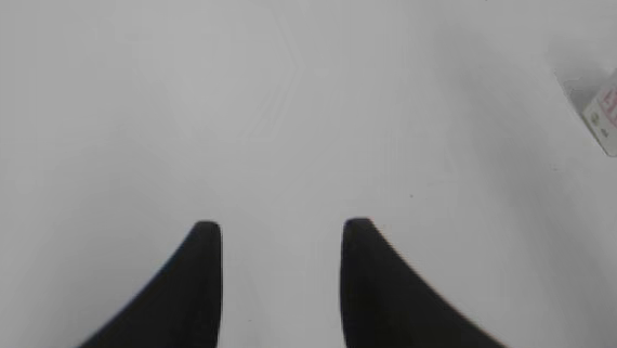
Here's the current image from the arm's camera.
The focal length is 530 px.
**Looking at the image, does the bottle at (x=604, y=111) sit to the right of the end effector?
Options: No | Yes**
Yes

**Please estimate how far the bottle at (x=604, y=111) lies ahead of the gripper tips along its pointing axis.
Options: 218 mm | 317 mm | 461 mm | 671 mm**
317 mm

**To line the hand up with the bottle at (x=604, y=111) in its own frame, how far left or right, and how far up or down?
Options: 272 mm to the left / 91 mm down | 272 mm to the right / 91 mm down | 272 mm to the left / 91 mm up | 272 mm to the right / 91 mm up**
272 mm to the right / 91 mm down

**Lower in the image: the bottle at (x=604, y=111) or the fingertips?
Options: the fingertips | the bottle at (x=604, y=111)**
the fingertips

